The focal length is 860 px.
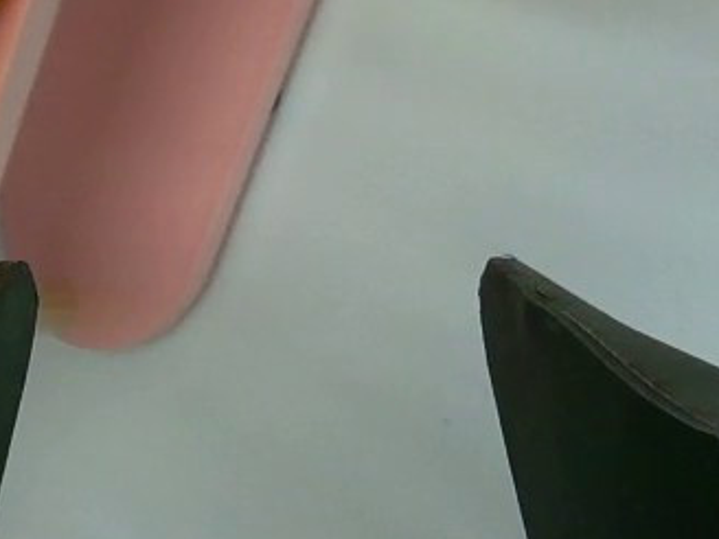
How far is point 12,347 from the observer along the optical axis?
13.4cm

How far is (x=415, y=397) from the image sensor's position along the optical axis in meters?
0.436

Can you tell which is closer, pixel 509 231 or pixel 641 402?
pixel 641 402

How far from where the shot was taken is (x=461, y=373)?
16.73 inches

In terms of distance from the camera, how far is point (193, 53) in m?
0.469

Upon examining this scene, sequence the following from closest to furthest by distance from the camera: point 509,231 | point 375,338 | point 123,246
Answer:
point 509,231
point 375,338
point 123,246

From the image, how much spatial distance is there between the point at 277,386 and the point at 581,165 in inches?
7.79

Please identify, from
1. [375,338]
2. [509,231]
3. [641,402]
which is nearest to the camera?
[641,402]

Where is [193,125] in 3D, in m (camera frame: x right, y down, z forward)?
(-0.093, -0.080, 0.469)

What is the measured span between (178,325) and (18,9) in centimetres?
24.5

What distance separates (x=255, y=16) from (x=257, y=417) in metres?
0.220

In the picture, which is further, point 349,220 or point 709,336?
point 349,220

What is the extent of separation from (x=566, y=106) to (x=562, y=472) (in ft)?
1.006

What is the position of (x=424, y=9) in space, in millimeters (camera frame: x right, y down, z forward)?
(33, -132, 430)

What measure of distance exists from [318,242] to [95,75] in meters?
0.180

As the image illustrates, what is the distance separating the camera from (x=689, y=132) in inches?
14.78

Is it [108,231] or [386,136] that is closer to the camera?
[386,136]

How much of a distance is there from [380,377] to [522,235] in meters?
0.102

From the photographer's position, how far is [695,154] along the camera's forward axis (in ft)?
1.228

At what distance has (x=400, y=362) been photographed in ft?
1.442

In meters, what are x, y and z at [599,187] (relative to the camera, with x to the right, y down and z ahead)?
(0.105, -0.037, 0.393)

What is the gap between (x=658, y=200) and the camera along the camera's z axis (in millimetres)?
382

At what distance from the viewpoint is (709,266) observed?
37.4cm
